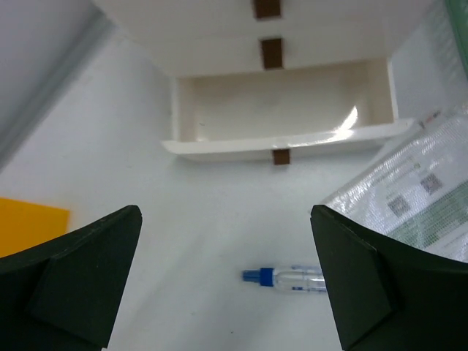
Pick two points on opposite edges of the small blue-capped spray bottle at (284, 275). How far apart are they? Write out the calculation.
Physical size ~ 3.0 cm
Opposite edges: (284, 266), (284, 290)
Size in the image = 290 - 266 = 24 px
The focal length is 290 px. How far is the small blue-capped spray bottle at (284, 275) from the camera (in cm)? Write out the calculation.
Distance = focal length * physical size / size in the image = 290 * 3.0 / 24 = 36.2 cm
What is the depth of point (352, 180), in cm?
35.8
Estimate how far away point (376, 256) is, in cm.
8.1
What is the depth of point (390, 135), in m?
0.280
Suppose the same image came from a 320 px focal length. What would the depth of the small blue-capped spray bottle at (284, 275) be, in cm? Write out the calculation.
Distance = focal length * physical size / size in the image = 320 * 3.0 / 24 = 40.0 cm
